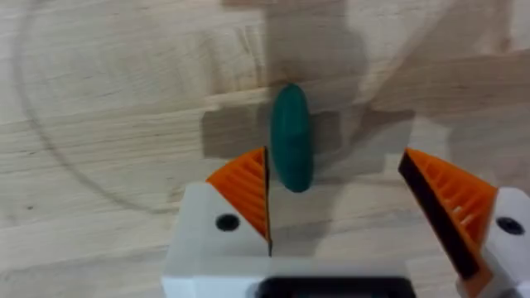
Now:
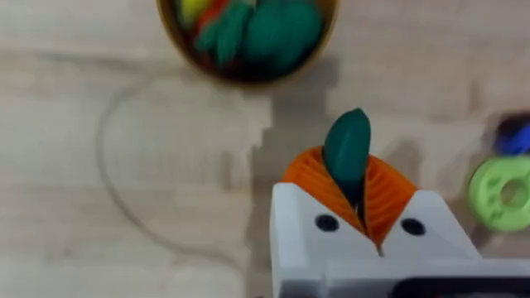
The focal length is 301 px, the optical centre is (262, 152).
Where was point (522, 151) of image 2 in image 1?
out of view
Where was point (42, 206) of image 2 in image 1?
out of view
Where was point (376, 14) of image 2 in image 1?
out of view
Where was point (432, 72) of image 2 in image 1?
out of view
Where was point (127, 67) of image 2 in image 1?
out of view
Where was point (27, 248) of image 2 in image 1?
out of view
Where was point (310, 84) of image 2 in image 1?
out of view
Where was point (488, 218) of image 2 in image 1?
out of view
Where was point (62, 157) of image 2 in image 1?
out of view
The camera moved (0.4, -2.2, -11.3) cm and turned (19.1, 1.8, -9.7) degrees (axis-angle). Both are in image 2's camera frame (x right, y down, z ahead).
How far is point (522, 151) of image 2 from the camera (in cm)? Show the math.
Same point in image 1: out of view, so can't triangulate
Estimated depth: about 34.1 cm
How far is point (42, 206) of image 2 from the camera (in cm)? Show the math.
Same point in image 1: out of view, so can't triangulate
Estimated depth: about 33.4 cm
